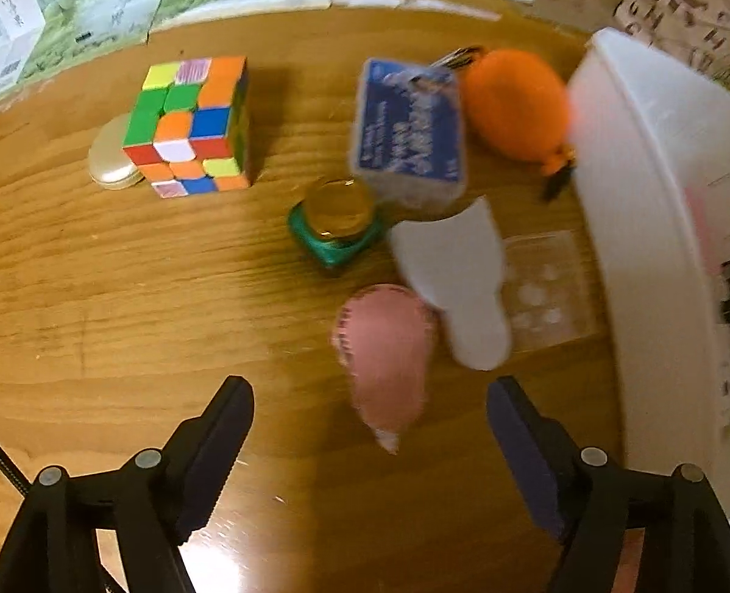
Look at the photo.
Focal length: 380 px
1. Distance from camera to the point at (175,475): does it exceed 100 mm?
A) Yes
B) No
B) No
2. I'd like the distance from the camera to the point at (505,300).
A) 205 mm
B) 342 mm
A) 205 mm
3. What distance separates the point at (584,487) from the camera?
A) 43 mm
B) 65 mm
B) 65 mm
